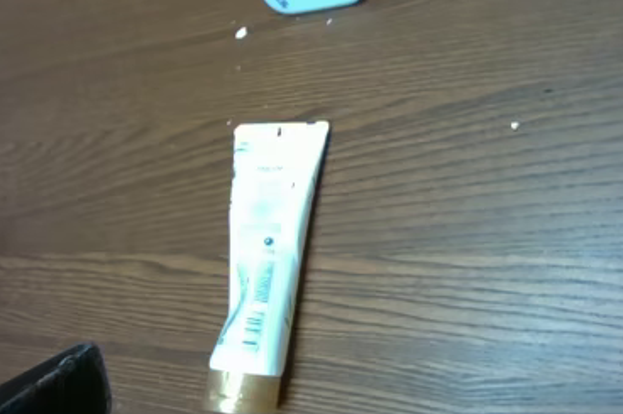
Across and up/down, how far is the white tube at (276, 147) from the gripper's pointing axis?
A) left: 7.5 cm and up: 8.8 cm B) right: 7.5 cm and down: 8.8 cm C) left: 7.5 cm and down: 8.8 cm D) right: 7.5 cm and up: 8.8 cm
C
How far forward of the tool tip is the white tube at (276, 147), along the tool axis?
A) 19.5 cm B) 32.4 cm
B
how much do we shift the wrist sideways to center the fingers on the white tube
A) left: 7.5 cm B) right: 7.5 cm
A
